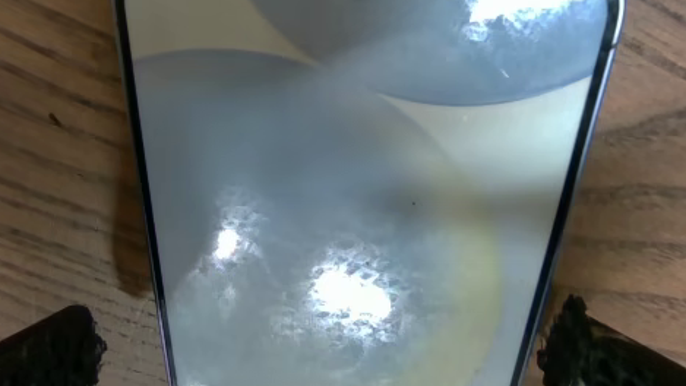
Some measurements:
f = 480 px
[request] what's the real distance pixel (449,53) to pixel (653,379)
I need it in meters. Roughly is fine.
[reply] 0.06 meters
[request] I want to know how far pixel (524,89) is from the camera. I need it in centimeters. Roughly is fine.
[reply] 8 centimeters
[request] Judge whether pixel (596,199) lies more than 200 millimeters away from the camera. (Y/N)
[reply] N
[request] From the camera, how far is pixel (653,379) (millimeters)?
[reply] 70 millimeters
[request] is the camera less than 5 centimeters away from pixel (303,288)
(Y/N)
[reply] N
